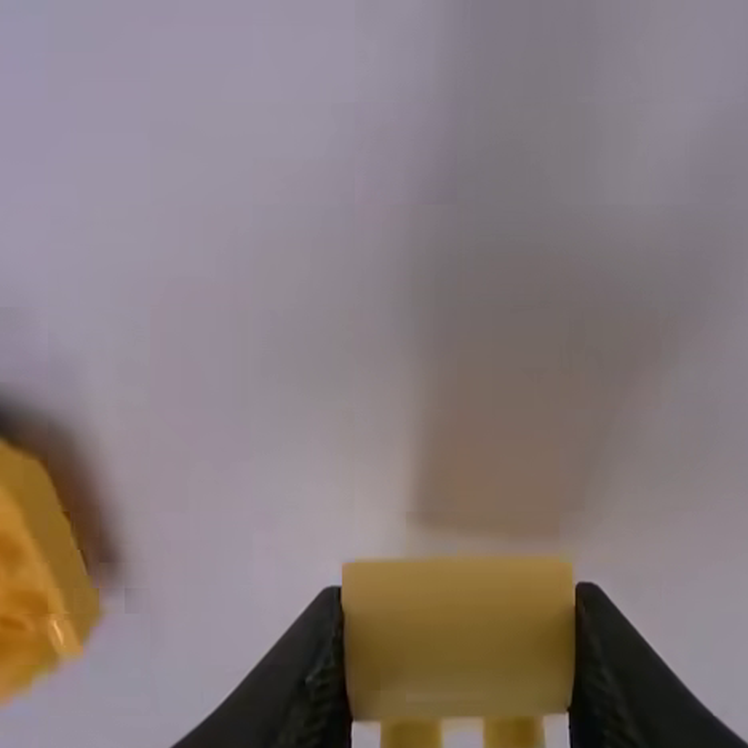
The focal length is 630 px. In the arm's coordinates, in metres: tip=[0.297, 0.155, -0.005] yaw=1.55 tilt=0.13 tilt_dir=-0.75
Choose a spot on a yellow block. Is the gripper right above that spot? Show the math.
Yellow block: pixel (457, 632)
Spot straight below the gripper: (463, 620)
Offset right in the picture ≈ 0.000 m
Offset up in the picture ≈ 0.007 m
Picture right, in the arm's axes = (cos(yaw), sin(yaw)) = (cos(1.55), sin(1.55)) = (0.021, 1.000)
Picture up, in the arm's axes = (-sin(yaw), cos(yaw)) = (-1.000, 0.021)
Move = offset right · picture right + offset up · picture up = 0.000 · (0.021, 1.000) + 0.007 · (-1.000, 0.021) = (-0.007, 0.000) m
Goal = tip + move = (0.297, 0.155) + (-0.007, 0.000) = (0.290, 0.155) m
Distance to move = √((-0.007)² + 0.000²) = 0.007 m
Lined up (within 0.02 m)? 0.007 < 0.02, so yes
